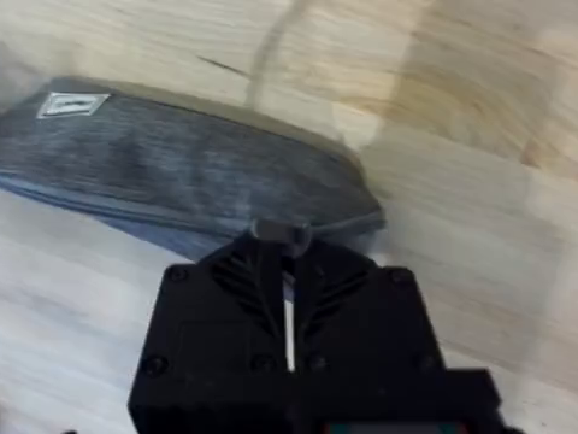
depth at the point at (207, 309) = 0.151 metres
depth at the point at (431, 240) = 0.281 metres
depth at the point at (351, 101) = 0.256 metres
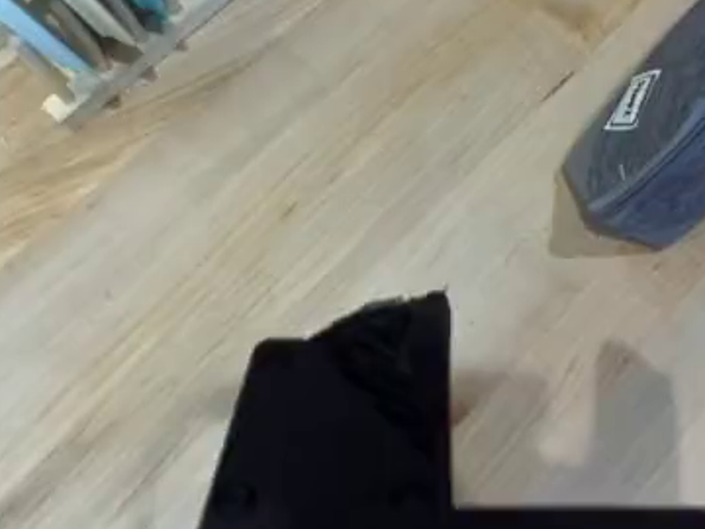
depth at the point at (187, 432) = 0.372 metres
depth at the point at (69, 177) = 0.409 metres
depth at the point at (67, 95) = 0.400 metres
